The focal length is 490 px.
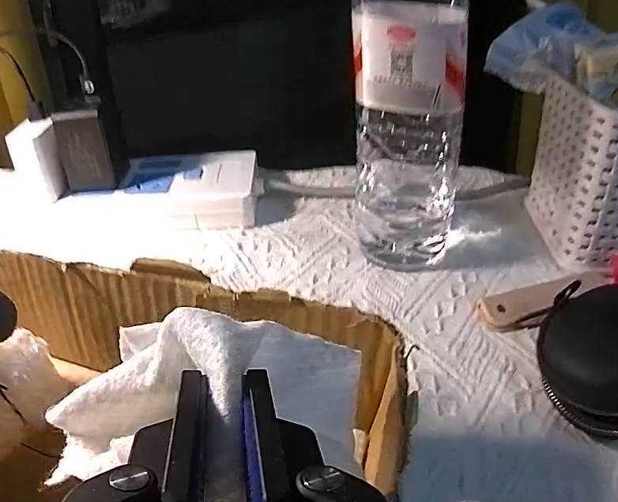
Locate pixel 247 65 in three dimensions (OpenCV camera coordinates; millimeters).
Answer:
(-93, -307, 759)

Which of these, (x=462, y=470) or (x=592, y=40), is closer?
(x=462, y=470)

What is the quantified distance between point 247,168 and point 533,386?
247 mm

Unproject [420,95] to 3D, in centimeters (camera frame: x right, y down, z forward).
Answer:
(5.8, -7.7, 23.2)

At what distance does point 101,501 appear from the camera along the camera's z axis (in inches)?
2.57

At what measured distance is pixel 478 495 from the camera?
0.18m

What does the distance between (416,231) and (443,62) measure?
105mm

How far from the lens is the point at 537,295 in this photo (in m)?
0.27

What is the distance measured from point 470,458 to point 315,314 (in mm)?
101

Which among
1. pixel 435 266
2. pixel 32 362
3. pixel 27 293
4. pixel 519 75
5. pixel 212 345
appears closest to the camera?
pixel 212 345

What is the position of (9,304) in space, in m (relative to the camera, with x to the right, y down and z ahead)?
(-0.126, 0.023, 0.178)

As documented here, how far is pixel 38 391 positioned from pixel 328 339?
0.13m

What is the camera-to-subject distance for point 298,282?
29.4 centimetres

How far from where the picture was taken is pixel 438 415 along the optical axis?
21.6 centimetres

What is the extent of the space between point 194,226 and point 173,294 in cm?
15.1

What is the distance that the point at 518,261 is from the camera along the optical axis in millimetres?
306

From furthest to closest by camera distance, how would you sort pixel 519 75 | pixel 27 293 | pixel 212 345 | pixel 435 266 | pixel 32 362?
pixel 519 75, pixel 435 266, pixel 27 293, pixel 32 362, pixel 212 345

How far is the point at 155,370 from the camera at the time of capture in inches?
5.21

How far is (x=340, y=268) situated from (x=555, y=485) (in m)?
0.18

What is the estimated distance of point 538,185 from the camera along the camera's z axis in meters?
0.34

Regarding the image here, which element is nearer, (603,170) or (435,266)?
(603,170)

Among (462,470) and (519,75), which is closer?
(462,470)

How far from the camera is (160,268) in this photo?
0.19 m
